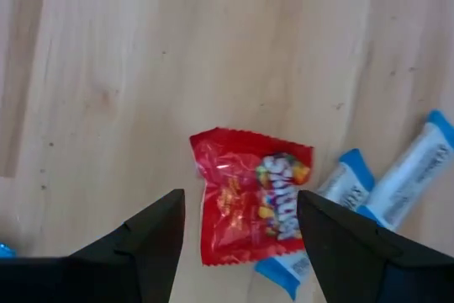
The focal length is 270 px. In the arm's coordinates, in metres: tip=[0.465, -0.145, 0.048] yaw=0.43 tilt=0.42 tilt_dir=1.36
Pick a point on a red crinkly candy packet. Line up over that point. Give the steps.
Red crinkly candy packet: at (255, 165)
Spot straight below the gripper: (222, 190)
Error right in the image ≈ 0.013 m
Error up in the image ≈ 0.014 m
Image right, in the arm's axes = (cos(yaw), sin(yaw)) = (cos(0.43), sin(0.43)) = (0.909, 0.417)
Image up, in the arm's axes = (-sin(yaw), cos(yaw)) = (-0.417, 0.909)
Move = error right · image right + error up · image up = 0.013 · (0.909, 0.417) + 0.014 · (-0.417, 0.909) = (0.006, 0.018) m
Target = tip + move = (0.465, -0.145) + (0.006, 0.018) = (0.471, -0.127) m
Distance to move = √(0.006² + 0.018²) = 0.019 m
Already lined up (within 0.02 m)? 0.019 < 0.02, so yes
